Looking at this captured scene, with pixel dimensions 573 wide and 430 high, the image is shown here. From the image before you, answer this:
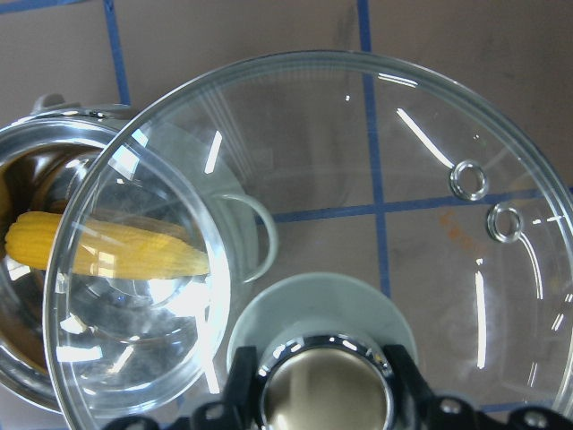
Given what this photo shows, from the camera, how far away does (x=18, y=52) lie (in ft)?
1.348

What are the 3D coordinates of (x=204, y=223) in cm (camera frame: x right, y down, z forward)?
(-5.9, 0.7, 27.8)

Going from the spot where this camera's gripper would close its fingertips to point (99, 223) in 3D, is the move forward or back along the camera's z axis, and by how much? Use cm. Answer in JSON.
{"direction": "forward", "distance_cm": 4.3}

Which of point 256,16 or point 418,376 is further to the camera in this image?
point 256,16

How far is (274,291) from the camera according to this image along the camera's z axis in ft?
0.498

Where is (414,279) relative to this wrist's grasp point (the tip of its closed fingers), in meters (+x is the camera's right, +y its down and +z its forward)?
(0.111, 0.007, 0.254)

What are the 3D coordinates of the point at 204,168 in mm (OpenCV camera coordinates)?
(-50, -25, 236)

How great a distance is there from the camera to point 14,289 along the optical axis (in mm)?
396

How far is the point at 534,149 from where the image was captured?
7.16 inches

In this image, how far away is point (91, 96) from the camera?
16.37 inches

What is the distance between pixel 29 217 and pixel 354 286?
337mm

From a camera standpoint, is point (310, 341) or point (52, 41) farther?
point (52, 41)

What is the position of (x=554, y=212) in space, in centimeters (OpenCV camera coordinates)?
(12.1, 0.0, 18.9)

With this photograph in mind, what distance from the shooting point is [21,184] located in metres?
0.372

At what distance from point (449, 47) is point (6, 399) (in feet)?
2.079

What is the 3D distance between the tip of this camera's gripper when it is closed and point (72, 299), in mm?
126

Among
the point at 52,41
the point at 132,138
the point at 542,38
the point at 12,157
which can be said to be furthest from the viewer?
the point at 52,41

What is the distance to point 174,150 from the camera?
0.207 meters

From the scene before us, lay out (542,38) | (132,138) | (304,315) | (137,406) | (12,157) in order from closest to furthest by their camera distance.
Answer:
(304,315)
(132,138)
(137,406)
(12,157)
(542,38)

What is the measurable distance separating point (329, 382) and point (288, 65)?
0.132 meters

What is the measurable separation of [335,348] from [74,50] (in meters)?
0.413

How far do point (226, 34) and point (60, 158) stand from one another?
0.190 metres

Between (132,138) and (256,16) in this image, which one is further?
(256,16)

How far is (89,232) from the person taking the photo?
0.657 feet

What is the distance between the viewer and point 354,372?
0.127m

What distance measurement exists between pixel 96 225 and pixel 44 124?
14.5 centimetres

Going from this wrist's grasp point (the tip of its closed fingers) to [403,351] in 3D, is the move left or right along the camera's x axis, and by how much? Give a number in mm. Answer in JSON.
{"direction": "right", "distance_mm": 28}
